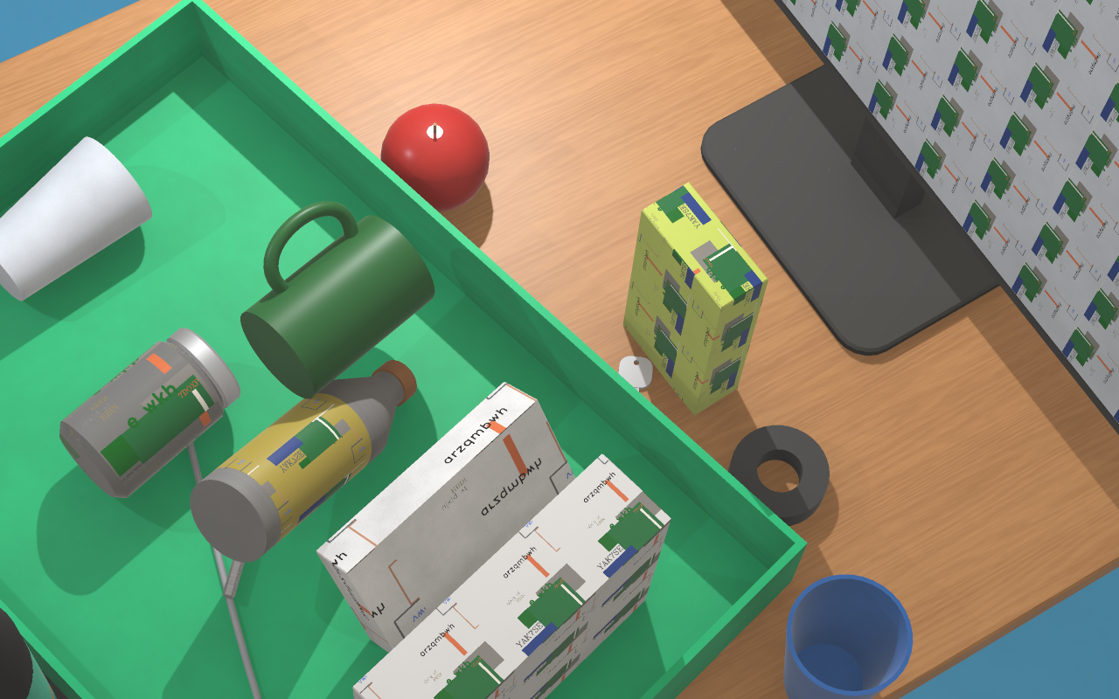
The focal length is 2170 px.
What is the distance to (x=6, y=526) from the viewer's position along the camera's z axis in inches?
57.82

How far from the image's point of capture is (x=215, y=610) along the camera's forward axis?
1.450m

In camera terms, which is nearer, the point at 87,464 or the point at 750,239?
the point at 87,464

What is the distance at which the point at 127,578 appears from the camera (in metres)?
1.456

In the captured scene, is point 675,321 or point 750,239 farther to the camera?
point 750,239

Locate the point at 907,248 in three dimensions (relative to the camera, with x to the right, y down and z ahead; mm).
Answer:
(255, -74, 1586)

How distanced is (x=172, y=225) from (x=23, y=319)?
0.415 ft

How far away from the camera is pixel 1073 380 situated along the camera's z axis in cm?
155.6

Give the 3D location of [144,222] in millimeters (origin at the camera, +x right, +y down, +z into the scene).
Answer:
(-297, -91, 1550)

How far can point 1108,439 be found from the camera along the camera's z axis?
1537 millimetres

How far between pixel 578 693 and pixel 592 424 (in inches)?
7.69

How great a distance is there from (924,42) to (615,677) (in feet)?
1.524

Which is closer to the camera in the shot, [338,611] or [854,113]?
[338,611]

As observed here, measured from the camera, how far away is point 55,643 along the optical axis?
143.5 centimetres

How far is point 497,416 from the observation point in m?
1.423

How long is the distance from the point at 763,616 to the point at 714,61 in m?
0.446

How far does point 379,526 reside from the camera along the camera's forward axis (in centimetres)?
138.5
